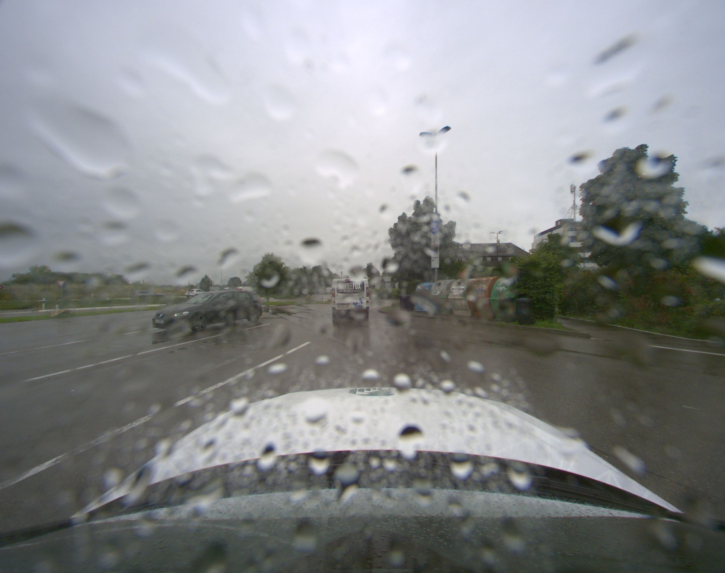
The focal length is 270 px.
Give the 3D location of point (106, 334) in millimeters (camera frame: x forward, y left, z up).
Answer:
(9459, 9118, -1718)

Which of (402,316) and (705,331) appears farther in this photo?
(402,316)

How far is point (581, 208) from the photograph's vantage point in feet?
40.4

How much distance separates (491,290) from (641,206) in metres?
5.85

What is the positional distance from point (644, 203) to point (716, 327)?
5.16 meters

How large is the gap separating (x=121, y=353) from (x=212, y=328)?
378 centimetres

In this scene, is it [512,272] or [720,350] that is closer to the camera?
[720,350]

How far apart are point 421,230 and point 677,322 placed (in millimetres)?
12082

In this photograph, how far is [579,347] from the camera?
20.8ft

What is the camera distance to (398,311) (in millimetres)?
15463

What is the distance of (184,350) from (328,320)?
654cm

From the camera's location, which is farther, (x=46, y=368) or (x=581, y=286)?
(x=581, y=286)

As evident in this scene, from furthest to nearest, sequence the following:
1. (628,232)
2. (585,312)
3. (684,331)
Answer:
(585,312), (628,232), (684,331)

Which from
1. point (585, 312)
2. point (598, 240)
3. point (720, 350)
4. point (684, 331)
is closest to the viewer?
point (720, 350)

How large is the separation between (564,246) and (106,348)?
99.1 ft

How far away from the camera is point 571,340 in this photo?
23.3 feet

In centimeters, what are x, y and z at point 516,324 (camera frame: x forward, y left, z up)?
(926, -507, -133)

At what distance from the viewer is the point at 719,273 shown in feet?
22.2

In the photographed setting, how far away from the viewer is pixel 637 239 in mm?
10169

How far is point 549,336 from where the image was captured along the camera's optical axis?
7.75 m

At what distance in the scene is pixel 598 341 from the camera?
22.7 feet

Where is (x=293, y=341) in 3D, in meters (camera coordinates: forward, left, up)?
(7.74, 2.10, -1.59)

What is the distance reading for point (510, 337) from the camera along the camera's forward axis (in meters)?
7.68
